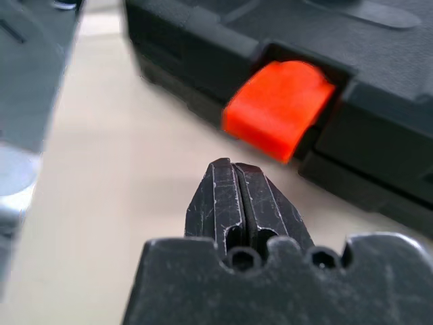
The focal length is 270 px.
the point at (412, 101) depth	3.8 inches
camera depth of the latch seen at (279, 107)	3.6 inches
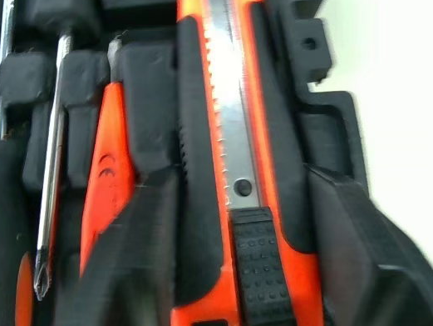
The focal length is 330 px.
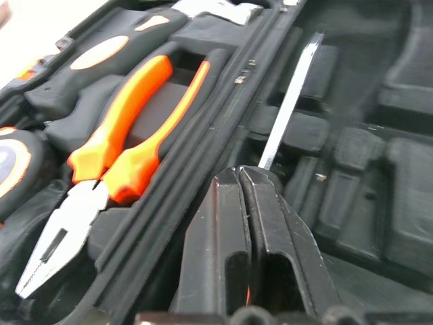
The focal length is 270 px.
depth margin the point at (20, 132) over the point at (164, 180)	1.5 inches
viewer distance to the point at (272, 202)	2.8 inches
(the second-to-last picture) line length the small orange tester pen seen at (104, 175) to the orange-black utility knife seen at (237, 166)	1.6 inches
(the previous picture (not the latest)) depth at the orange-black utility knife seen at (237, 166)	4.0 inches
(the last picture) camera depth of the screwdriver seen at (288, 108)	5.0 inches
